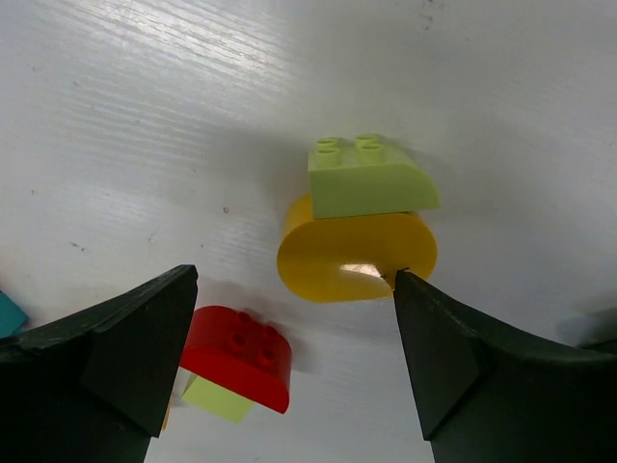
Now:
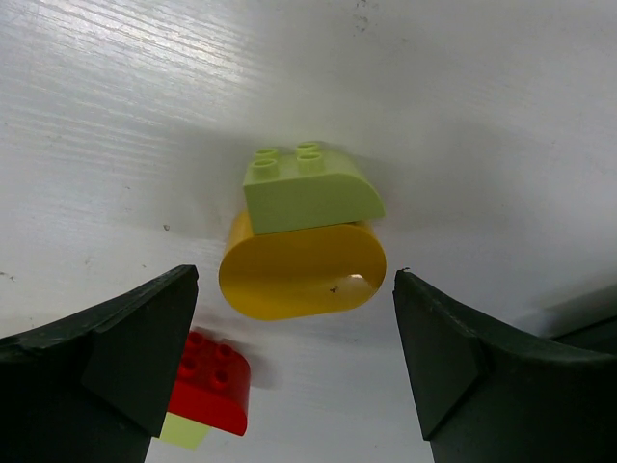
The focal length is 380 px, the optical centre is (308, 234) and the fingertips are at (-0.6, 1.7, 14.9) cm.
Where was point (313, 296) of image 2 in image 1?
[365, 281]
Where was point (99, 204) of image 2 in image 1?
[166, 185]
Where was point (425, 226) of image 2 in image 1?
[476, 220]
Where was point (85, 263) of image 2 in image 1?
[148, 240]
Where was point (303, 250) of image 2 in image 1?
[359, 236]
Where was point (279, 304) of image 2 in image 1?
[331, 287]
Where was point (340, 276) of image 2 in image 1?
[392, 263]
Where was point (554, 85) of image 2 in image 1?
out of view
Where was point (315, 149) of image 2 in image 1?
[374, 142]
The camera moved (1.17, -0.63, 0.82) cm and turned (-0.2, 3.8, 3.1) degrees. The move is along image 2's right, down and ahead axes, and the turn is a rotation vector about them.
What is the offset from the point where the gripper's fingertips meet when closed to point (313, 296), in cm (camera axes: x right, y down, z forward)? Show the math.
Match in image 1: (365, 281)
Lens distortion: small
With the camera's turn undone = (365, 281) rotated by (0.2, -3.8, -3.1) degrees = (342, 277)
Parallax in x = 342 - 313 = 29 px
Pixels from centre = 342 - 308 = 34 px
Depth = (focal length * move right - pixels from centre * move ahead) / parallax = (380 * 1.17 - 34 * 0.82) / 29 = (444.6 - 27.88) / 29 = 416.72 / 29 = 14.4 cm
Right of the camera = (x - centre x) * depth / focal length = (313 - 308) * 14.4 / 380 = 0.2 cm
Down from the camera = (y - centre y) * depth / focal length = (296 - 234) * 14.4 / 380 = 2.3 cm
From the fingertips = (right, down, depth) - fingertips = (0.2, 2.3, 14.4) - (-0.6, 1.7, 14.9) = (0.8, 0.6, -0.5) cm
If I closed now, would that point be between the fingertips? yes
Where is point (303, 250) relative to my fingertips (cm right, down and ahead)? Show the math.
Match in image 1: (359, 236)
Lens distortion: small
With the camera's turn undone = (359, 236) rotated by (0.2, -3.8, -3.1) degrees = (334, 233)
Parallax in x = 334 - 303 = 31 px
Pixels from centre = 334 - 308 = 26 px
Depth = (focal length * move right - pixels from centre * move ahead) / parallax = (380 * 1.17 - 26 * 0.82) / 31 = (444.6 - 21.32) / 31 = 423.28 / 31 = 13.7 cm
Right of the camera = (x - centre x) * depth / focal length = (303 - 308) * 13.7 / 380 = -0.2 cm
Down from the camera = (y - centre y) * depth / focal length = (250 - 234) * 13.7 / 380 = 0.6 cm
From the fingertips = (right, down, depth) - fingertips = (-0.2, 0.6, 13.7) - (-0.6, 1.7, 14.9) = (0.4, -1.1, -1.2) cm
If I closed now, would that point be between the fingertips? maybe
